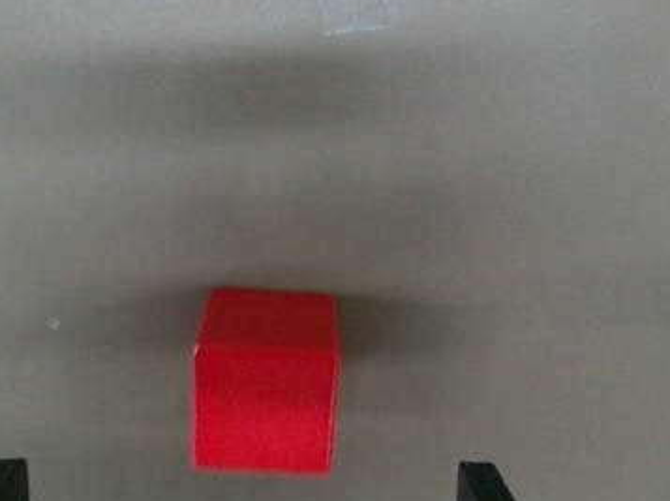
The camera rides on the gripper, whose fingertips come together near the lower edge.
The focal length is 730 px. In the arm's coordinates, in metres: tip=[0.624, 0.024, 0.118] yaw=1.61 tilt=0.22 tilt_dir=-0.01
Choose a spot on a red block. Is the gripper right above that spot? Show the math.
Red block: at (267, 355)
Where the gripper would land: (266, 270)
Error right in the picture ≈ 0.002 m
Error up in the picture ≈ -0.011 m
Picture right, in the arm's axes = (cos(yaw), sin(yaw)) = (cos(1.61), sin(1.61)) = (-0.039, 0.999)
Picture up, in the arm's axes = (-sin(yaw), cos(yaw)) = (-0.999, -0.039)
Move = error right × picture right + error up × picture up = 0.002 × (-0.039, 0.999) + (-0.011) × (-0.999, -0.039) = (0.011, 0.002) m
New position = tip + move = (0.624, 0.024) + (0.011, 0.002) = (0.635, 0.026) m
Length of the move = √(0.011² + 0.002²) = 0.011 m
Lined up (within 0.02 m)? 0.011 < 0.02, so yes
